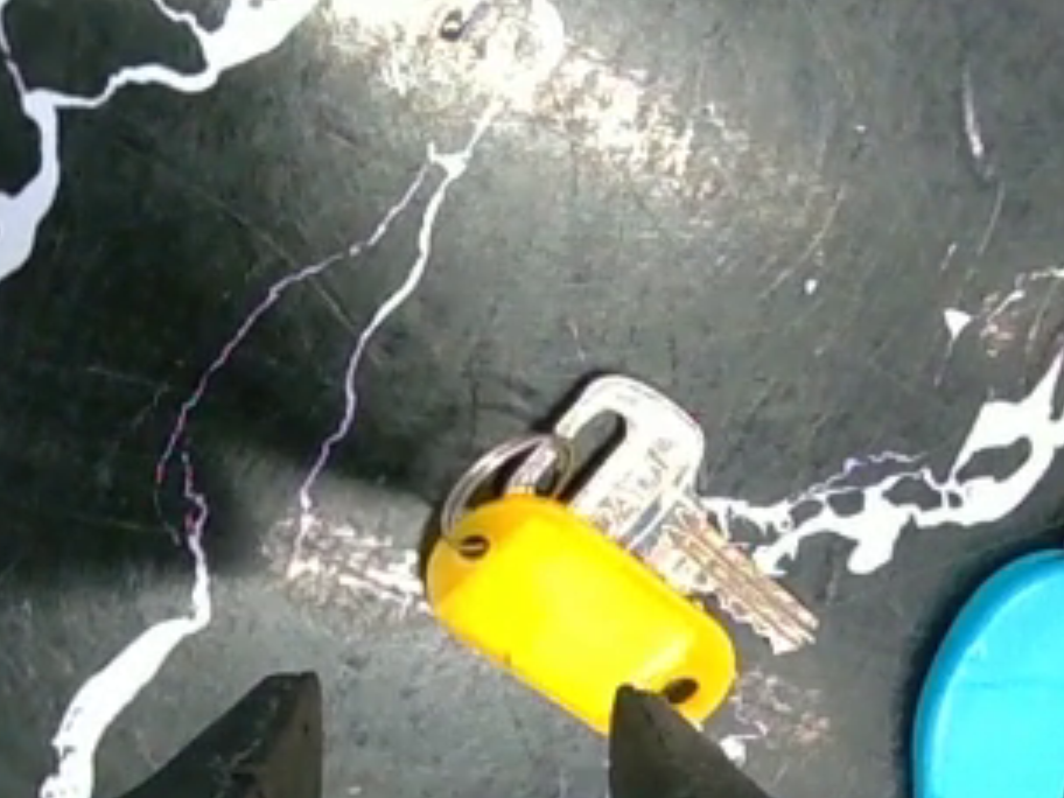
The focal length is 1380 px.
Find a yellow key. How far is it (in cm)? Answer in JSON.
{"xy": [530, 586], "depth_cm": 17.2}
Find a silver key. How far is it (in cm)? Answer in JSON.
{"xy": [631, 491], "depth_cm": 17.2}
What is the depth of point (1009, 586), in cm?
19.3
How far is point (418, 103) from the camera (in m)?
0.147
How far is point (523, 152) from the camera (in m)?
0.152
